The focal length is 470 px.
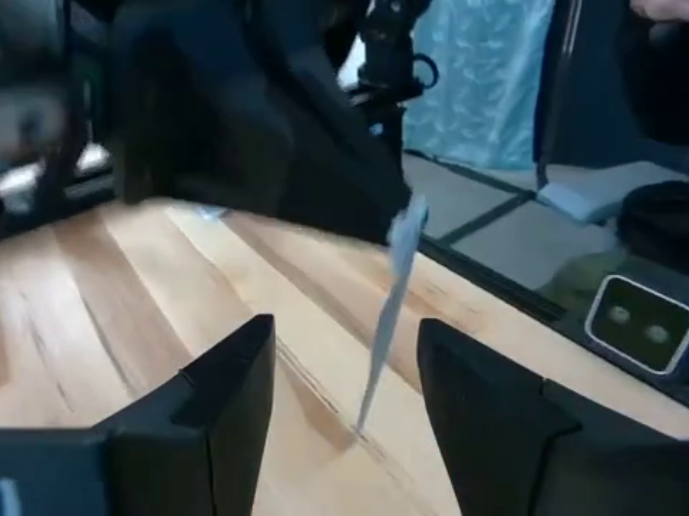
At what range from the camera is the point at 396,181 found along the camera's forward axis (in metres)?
0.124

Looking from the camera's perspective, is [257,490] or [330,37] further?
[257,490]

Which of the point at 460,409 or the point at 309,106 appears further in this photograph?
the point at 309,106

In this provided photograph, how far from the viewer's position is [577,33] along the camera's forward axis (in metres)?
1.899

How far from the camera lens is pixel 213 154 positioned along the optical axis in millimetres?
120

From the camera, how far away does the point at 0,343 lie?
1.037 feet

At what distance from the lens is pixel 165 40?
100 mm

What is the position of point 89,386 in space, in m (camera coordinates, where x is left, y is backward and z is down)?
(0.159, -0.277, 0.080)

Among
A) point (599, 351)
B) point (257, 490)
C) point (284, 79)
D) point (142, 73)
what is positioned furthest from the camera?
point (599, 351)

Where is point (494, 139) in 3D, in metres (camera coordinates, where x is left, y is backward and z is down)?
(-0.715, -2.285, -0.569)

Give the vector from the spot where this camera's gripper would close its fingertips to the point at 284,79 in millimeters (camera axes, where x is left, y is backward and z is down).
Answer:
(19, -14, -68)

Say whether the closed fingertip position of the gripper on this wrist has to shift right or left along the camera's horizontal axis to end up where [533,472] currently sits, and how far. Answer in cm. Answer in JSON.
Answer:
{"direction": "right", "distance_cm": 2.3}

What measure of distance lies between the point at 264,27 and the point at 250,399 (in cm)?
9.6

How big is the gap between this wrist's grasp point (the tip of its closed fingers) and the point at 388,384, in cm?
16.4

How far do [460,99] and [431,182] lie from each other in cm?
40.9

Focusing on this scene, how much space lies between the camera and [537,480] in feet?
0.211

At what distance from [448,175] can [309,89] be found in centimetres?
234.5

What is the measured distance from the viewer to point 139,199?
128 mm

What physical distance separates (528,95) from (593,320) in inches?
82.66

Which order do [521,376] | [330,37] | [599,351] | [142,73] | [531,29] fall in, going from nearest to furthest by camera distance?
[521,376] < [142,73] < [330,37] < [599,351] < [531,29]

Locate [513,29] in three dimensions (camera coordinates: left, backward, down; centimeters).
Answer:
(-70.1, -199.0, -95.8)

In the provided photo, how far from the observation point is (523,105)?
7.016 ft

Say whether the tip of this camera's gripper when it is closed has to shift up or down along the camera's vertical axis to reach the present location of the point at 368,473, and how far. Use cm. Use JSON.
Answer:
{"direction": "down", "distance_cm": 8.3}

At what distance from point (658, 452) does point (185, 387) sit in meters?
0.058

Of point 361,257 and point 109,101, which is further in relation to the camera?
point 361,257

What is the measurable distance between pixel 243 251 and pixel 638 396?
28.8 centimetres

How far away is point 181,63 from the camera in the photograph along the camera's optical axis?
0.103 meters
